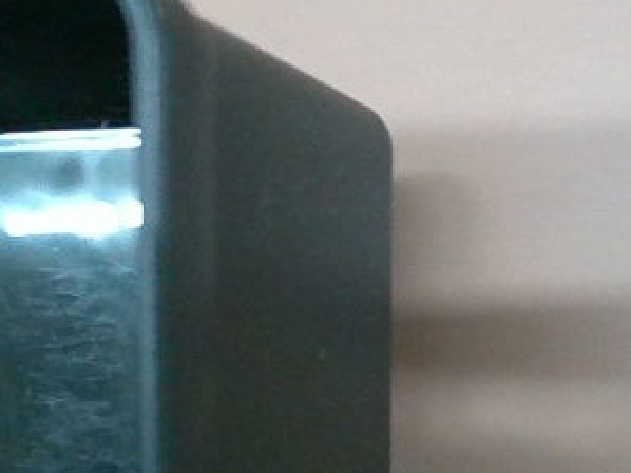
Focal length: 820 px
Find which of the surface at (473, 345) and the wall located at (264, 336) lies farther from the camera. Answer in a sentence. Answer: For the surface at (473, 345) versus the wall located at (264, 336), the deeper object is the surface at (473, 345).
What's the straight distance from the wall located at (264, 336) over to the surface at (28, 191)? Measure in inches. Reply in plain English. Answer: Straight-line distance, the wall located at (264, 336) to the surface at (28, 191): 5.7 inches.
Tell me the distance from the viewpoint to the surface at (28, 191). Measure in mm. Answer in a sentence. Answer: The estimated depth of the surface at (28, 191) from the camera is 256 millimeters.
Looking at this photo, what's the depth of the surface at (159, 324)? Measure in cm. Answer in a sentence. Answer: Along the camera's viewing axis, the surface at (159, 324) is 11.4 centimeters out.
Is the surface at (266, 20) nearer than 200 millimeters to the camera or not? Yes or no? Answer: No
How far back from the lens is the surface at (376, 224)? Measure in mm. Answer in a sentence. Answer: From the lens, the surface at (376, 224) is about 197 millimeters away.
